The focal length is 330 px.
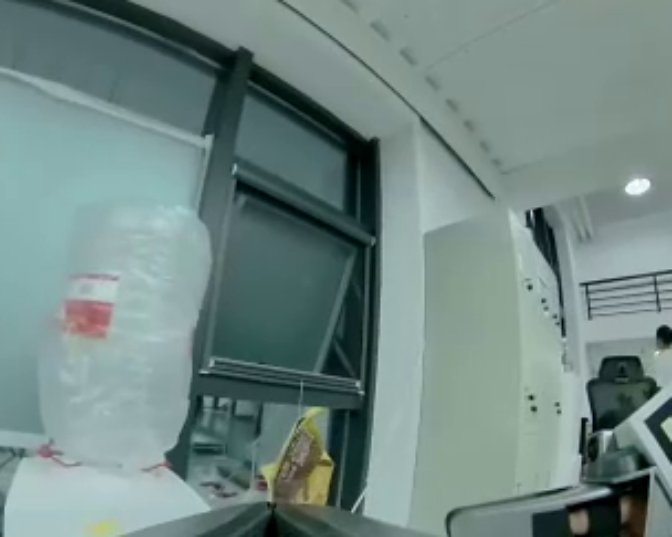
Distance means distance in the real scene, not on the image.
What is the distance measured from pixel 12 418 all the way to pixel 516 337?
1.856 metres

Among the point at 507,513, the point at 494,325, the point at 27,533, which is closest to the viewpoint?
the point at 507,513

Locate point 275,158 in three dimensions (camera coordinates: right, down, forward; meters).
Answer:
(-0.324, -0.629, 1.866)

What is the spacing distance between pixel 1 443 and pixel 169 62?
5.950ft

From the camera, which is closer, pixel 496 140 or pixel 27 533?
pixel 27 533

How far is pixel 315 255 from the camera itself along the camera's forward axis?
72.19 inches

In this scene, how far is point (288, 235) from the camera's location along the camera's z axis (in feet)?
5.587

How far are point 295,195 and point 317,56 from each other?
2.736 feet

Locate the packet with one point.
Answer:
[297,454]

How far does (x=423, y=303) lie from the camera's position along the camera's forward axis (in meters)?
1.692

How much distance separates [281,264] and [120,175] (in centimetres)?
82.9

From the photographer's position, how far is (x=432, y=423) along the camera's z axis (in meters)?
1.407

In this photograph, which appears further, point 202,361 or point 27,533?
point 202,361

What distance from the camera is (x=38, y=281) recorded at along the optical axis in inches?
32.44

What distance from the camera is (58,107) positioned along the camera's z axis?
0.997 metres

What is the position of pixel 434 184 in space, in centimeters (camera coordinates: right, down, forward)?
(62.4, -53.8, 216.9)

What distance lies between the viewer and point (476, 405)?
4.290ft

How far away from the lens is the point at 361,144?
2.390 meters
